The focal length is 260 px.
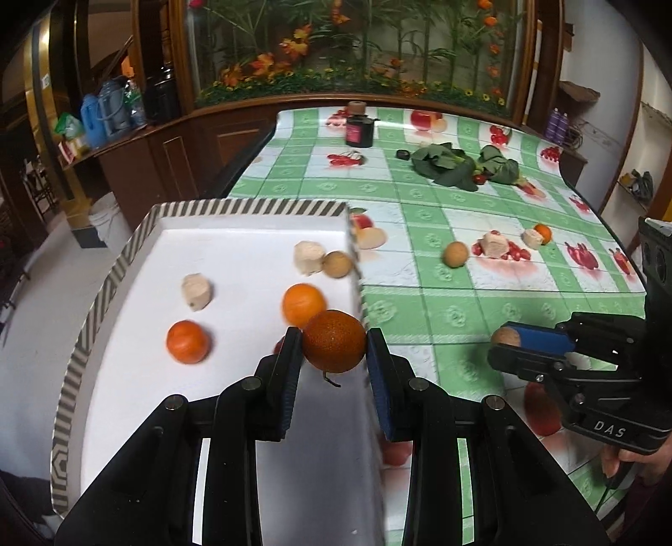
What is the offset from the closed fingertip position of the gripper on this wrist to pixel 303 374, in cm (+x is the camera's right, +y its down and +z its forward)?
(-2.1, 3.5, 4.0)

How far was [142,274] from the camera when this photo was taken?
21.4 cm

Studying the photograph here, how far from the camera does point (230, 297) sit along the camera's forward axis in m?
0.211

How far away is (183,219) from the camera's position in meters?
0.255

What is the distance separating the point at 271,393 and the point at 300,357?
3.1 cm

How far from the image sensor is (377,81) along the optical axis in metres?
1.001

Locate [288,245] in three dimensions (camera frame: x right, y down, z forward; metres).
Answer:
(-0.045, -0.030, 0.259)

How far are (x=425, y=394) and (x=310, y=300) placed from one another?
12.0cm

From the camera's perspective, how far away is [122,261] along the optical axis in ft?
0.613

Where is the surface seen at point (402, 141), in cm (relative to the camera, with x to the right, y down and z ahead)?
(15.2, -29.1, 50.1)

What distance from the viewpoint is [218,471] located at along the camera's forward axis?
4.3 cm

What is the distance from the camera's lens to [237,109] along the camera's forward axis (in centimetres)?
100.6

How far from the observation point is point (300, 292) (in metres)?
0.184

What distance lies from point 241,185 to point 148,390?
0.302 m

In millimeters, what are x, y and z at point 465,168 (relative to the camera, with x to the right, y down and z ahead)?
(221, -177, 366)

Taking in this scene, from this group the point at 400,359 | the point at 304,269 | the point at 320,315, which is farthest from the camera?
the point at 304,269

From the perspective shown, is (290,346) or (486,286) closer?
(290,346)

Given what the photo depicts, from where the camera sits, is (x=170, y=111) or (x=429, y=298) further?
(x=170, y=111)

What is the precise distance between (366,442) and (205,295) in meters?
0.165

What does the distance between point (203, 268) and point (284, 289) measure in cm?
8.7

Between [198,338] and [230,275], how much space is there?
0.080 meters

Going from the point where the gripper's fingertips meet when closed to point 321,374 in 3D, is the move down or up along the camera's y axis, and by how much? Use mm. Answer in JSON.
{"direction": "down", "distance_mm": 35}

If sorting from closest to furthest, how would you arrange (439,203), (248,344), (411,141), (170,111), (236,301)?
(248,344) < (236,301) < (439,203) < (411,141) < (170,111)

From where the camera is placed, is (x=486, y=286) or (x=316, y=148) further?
(x=316, y=148)

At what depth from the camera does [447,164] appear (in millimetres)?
370

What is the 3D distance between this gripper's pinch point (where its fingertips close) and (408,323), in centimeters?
9.9

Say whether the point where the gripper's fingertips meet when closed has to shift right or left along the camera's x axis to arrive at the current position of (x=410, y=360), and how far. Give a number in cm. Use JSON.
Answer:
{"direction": "right", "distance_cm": 5.9}
